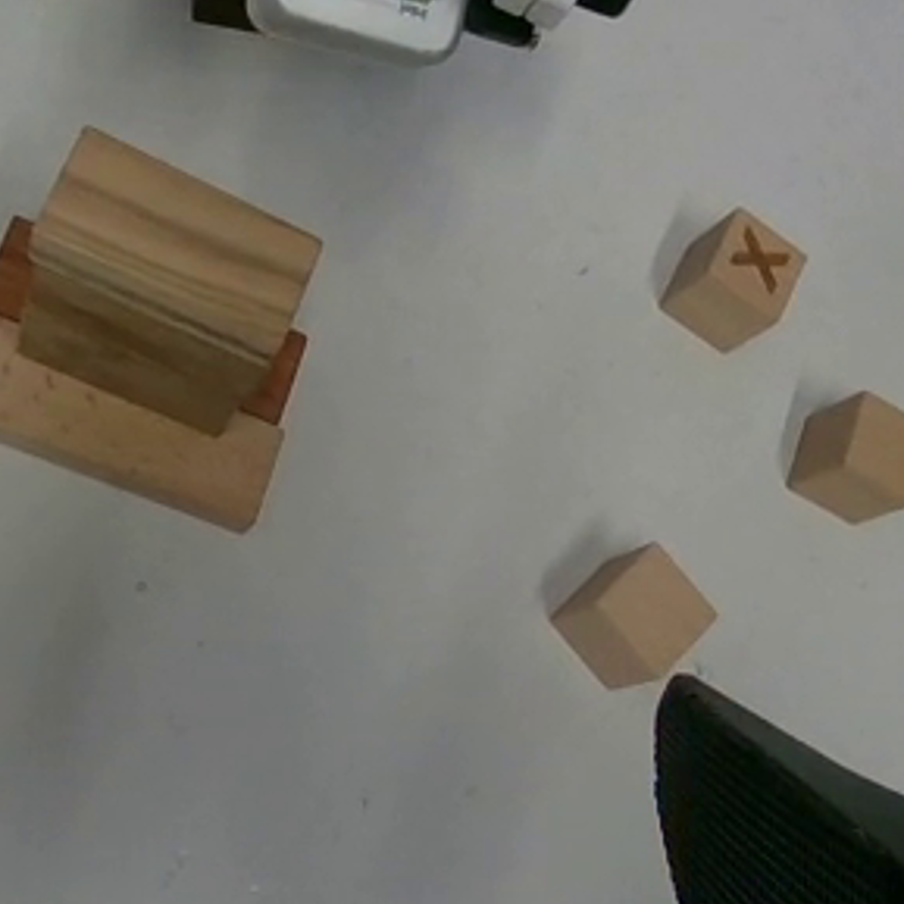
Would a 0.8 inches slot accommodate the tan block at pixel x=733, y=283 widthwise? True or false?
false
What's the distance to the tan block at pixel x=733, y=283 from the camera position? No need to be exact. Answer in a sentence.
I'd estimate 15 inches.
